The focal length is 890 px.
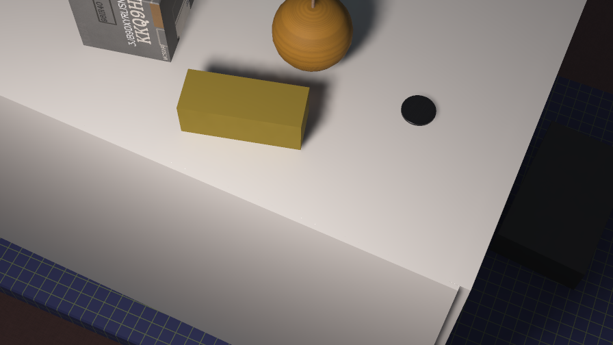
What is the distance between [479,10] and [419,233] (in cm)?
20.3

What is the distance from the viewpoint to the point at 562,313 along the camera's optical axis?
3.174ft

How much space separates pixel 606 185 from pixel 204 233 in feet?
1.656

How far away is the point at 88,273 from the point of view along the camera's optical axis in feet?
3.157

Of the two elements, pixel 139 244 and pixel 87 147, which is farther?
pixel 139 244

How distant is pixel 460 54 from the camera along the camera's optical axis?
0.681 metres

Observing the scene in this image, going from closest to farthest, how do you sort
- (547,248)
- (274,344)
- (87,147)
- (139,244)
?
(87,147) → (139,244) → (274,344) → (547,248)

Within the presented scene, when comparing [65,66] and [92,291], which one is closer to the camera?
[65,66]

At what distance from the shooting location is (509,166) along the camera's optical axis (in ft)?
2.079

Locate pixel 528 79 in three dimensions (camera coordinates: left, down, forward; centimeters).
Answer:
(-16.7, -7.0, 67.1)

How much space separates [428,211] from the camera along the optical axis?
0.616 meters

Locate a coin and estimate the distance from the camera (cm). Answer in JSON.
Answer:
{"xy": [418, 110], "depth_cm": 65.4}

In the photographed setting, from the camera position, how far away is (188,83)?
24.74 inches

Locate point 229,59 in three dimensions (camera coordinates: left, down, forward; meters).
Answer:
(0.058, -0.085, 0.676)

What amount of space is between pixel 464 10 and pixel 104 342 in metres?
1.125

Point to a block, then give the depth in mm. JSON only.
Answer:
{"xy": [243, 109], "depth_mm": 618}

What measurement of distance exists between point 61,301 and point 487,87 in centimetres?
54.0

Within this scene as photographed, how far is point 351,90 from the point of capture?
0.664 m

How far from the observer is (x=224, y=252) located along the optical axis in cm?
72.3
